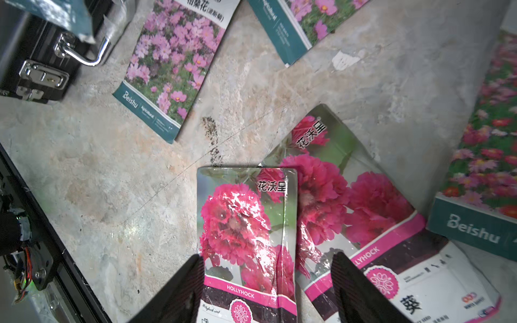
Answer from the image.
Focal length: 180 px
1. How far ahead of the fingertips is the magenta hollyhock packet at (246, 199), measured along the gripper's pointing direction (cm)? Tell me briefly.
About 7.6 cm, forward only.
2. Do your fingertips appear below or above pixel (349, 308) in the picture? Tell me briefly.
The fingertips appear above pixel (349, 308) in the picture.
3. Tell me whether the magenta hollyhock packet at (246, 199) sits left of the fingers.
Yes.
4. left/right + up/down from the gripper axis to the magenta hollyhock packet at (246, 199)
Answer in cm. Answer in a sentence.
Shift 1.7 cm left and 2.0 cm down.
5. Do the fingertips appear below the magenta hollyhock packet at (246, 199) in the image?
Yes.
